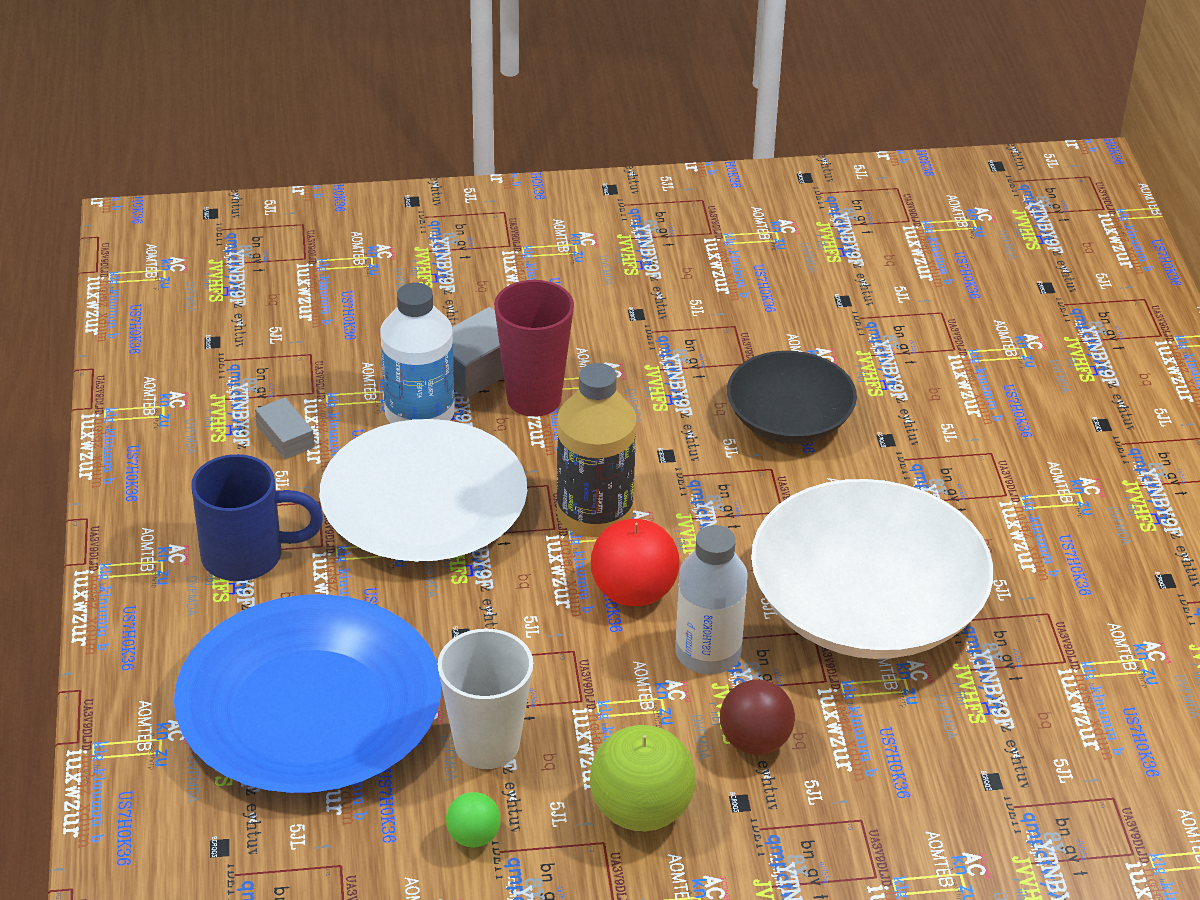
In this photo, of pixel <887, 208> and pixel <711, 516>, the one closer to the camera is pixel <711, 516>.
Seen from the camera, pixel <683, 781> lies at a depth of 180cm.
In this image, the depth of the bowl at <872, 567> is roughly 203cm.
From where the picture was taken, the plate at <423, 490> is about 209cm away.
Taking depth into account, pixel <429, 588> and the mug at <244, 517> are 16cm apart.
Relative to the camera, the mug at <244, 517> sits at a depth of 197cm.
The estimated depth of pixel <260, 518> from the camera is 198cm.
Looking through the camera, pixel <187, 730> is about 187cm away.
